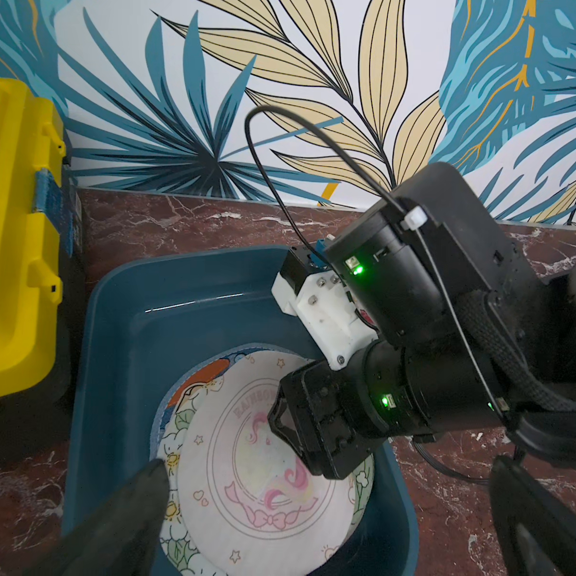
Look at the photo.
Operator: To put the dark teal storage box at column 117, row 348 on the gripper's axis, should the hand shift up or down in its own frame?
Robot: down
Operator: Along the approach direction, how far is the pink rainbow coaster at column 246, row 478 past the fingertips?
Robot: 130 mm
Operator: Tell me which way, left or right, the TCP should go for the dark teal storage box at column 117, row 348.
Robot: left
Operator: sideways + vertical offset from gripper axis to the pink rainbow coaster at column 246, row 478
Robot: left 75 mm, down 197 mm
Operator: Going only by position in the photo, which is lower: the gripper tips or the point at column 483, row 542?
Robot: the point at column 483, row 542
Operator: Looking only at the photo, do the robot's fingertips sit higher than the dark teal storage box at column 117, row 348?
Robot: no
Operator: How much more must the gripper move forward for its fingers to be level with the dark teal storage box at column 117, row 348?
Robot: 225 mm
